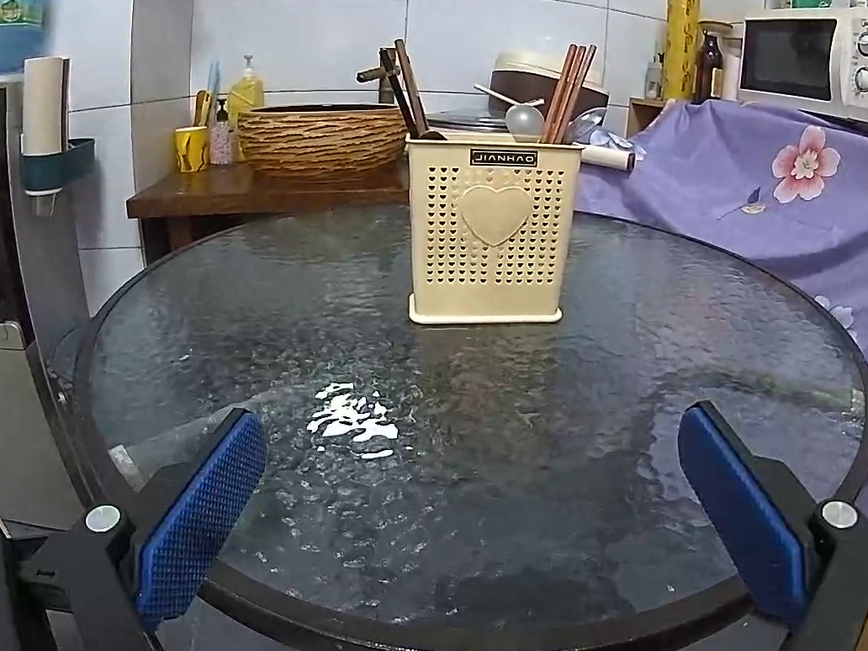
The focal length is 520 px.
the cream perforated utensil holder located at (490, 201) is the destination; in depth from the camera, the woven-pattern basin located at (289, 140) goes closer
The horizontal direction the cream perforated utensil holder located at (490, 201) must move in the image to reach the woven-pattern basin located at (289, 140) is left.
